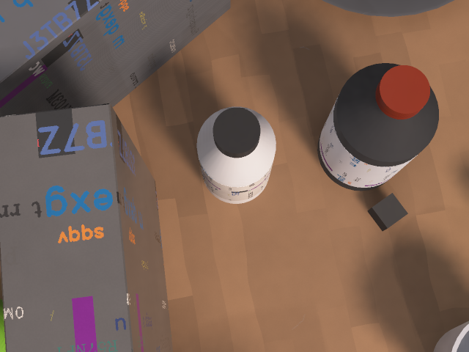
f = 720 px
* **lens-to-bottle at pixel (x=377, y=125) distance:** 44.9 cm
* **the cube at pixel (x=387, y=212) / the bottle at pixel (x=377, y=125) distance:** 12.2 cm
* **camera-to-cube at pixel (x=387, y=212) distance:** 55.2 cm
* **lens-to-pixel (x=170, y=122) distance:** 58.6 cm
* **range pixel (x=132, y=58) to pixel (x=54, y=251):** 22.3 cm
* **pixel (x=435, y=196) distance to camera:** 57.5 cm
